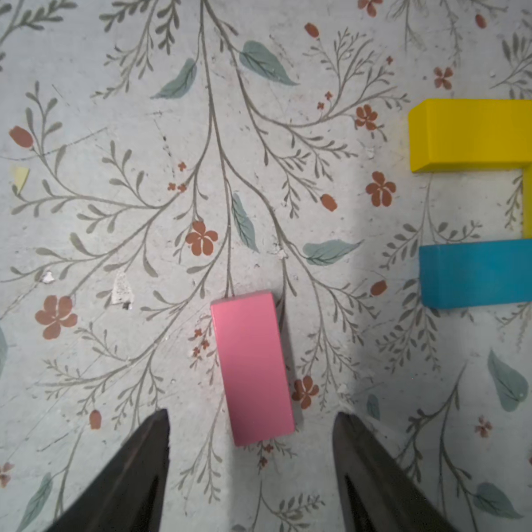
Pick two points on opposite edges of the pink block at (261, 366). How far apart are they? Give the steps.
Real span ≈ 2.8 cm
Opposite edges: (221, 373), (284, 363)
Span in the image = √((284 - 221)² + (373 - 363)²) = 64 px
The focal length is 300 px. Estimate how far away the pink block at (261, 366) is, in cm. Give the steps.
Depth = focal length · real span / span in the image = 300 · 2.8 / 64 = 13.1 cm
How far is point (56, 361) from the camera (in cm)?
13.8
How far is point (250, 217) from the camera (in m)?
0.149
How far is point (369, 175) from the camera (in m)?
0.156
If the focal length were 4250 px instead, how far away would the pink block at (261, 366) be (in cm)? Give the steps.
Depth = focal length · real span / span in the image = 4250 · 2.8 / 64 = 185.9 cm
